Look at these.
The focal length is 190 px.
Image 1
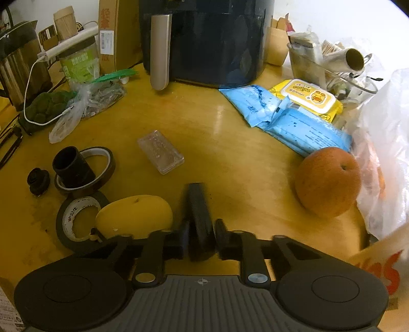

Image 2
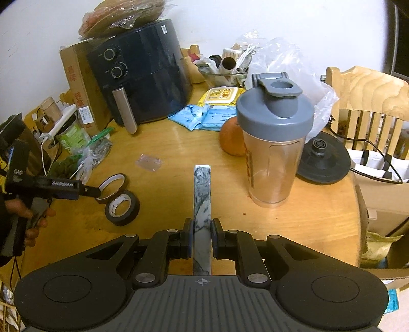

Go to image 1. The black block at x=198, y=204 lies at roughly 13.7 cm from the camera.
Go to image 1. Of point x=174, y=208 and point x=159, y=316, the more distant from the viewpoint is point x=174, y=208.
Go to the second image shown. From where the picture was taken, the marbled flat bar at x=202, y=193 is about 15.0 cm away.
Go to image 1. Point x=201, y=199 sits 14.1 cm from the camera.
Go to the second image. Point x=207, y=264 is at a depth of 12.4 cm.
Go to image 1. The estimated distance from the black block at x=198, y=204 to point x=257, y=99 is 23.1 cm.
